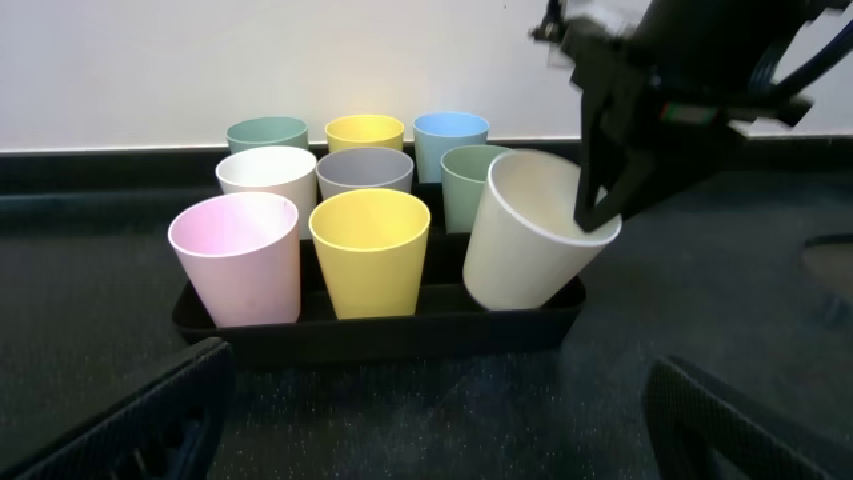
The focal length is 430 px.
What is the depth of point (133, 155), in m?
0.450
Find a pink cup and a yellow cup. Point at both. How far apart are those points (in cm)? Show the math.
Pink cup: at (232, 234), depth ~ 28.9 cm
Yellow cup: at (368, 224), depth ~ 29.5 cm
Gap across the image ~ 9.1 cm
Depth gap = 29.5 - 28.9 = 0.6 cm
Total distance = sqrt(gap across the image**2 + depth gap**2) = sqrt(9.1**2 + 0.6**2) = 9.1 cm
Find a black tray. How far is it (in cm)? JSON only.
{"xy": [451, 328], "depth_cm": 26.9}
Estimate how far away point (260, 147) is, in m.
0.358
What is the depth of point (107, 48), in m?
0.408
